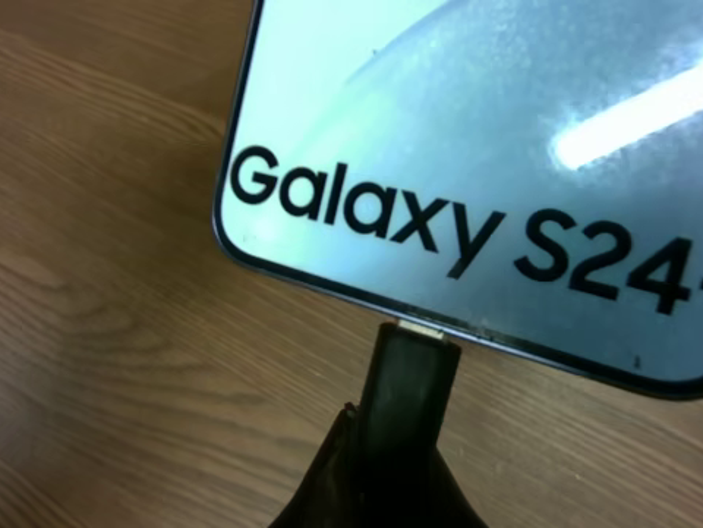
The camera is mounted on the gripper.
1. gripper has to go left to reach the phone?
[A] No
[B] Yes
A
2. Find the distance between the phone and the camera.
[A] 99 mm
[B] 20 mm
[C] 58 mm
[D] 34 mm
C
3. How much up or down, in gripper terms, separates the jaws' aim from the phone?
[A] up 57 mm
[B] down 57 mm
A
